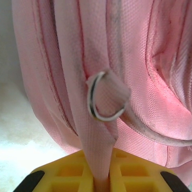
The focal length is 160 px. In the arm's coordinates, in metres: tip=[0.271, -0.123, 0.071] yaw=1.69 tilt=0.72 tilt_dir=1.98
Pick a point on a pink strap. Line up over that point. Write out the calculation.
Pink strap: pixel (95, 140)
Spot straight below the gripper: (58, 122)
Gap right in the image ~ -0.016 m (measured parallel to the ground, though from here the point appears right of the landing spot)
Gap up in the image ~ 0.022 m (measured parallel to the ground, though from here the point appears below the landing spot)
Image right, in the arm's axes = (cos(yaw), sin(yaw)) = (cos(1.69), sin(1.69)) = (-0.119, 0.993)
Image up, in the arm's axes = (-sin(yaw), cos(yaw)) = (-0.993, -0.119)
Move = gap right * image right + gap up * image up = -0.016 * (-0.119, 0.993) + 0.022 * (-0.993, -0.119) = (-0.020, -0.019) m
New position = tip + move = (0.271, -0.123) + (-0.020, -0.019) = (0.251, -0.142) m
Distance to move = sqrt((-0.020)**2 + (-0.019)**2) = 0.028 m
Lined up before the move (within 0.02 m)? 0.028 >= 0.02, so no
